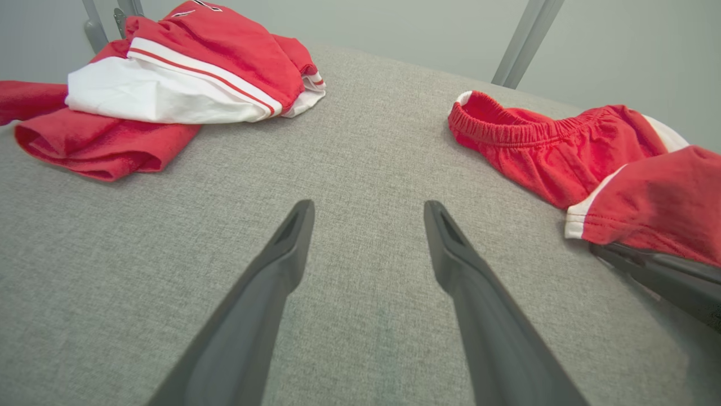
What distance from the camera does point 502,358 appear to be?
2.24 inches

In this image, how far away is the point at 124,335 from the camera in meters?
0.126

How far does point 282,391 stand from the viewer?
0.122 metres

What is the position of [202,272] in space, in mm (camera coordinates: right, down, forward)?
(-86, 42, 148)

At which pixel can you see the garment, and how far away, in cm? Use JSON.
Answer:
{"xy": [562, 158], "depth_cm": 21.0}

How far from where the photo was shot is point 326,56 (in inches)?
13.95

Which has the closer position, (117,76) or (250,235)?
(250,235)

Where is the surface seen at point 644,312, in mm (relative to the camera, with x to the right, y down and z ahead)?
(177, 74, 162)

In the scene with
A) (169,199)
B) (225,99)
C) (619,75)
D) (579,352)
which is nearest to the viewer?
(579,352)

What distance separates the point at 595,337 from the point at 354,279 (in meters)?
0.141

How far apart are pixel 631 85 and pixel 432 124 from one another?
2.298 feet

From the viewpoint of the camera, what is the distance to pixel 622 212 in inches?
6.91

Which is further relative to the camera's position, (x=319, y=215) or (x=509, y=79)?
(x=509, y=79)

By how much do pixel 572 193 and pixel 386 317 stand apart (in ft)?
0.544

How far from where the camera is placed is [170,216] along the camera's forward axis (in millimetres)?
165

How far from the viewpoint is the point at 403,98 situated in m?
0.294

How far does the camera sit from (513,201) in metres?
0.207

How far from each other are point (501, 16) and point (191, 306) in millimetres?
741
